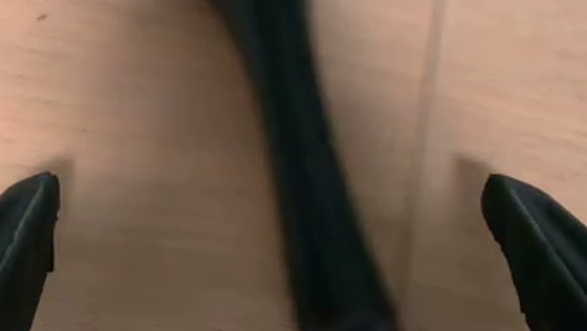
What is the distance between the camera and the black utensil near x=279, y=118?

15.0 centimeters

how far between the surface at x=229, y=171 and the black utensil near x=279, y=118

2.2 centimeters

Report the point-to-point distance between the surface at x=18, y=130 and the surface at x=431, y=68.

12.0 centimeters

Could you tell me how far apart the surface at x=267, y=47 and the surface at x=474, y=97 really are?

6.2 centimeters

